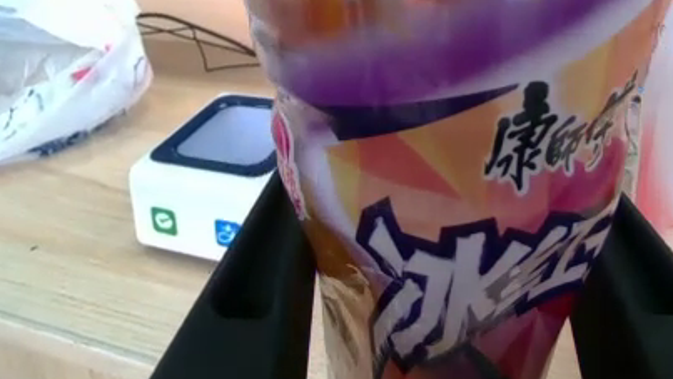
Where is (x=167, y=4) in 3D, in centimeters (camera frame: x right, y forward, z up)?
(-23.4, 78.0, 26.0)

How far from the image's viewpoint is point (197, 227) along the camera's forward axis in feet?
1.112

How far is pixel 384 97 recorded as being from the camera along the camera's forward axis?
66 mm

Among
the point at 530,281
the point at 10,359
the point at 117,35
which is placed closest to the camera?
the point at 530,281

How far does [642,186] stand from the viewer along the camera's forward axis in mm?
215

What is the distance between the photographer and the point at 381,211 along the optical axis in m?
0.076

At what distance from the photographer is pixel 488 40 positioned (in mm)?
60

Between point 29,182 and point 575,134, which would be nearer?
point 575,134

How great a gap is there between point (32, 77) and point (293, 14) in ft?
2.261

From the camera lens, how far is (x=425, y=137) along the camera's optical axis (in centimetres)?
6.8

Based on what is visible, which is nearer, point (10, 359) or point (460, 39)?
point (460, 39)

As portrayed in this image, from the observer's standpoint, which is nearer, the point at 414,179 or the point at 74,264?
the point at 414,179

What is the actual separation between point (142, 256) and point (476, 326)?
31.6cm

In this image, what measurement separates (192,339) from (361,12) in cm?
5.0

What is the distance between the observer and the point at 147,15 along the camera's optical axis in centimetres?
78.6

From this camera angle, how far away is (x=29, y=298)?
34.1 centimetres

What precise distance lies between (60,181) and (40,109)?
69 mm

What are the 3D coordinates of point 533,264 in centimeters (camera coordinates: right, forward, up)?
(2.9, 7.9, -1.1)

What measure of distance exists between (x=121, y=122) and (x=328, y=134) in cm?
53.5

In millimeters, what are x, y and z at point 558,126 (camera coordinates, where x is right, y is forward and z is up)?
(28, 67, 8)

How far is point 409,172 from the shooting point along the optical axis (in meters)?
0.071

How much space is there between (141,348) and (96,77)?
304 mm

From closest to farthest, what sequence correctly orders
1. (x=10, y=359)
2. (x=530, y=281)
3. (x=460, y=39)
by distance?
(x=460, y=39) < (x=530, y=281) < (x=10, y=359)
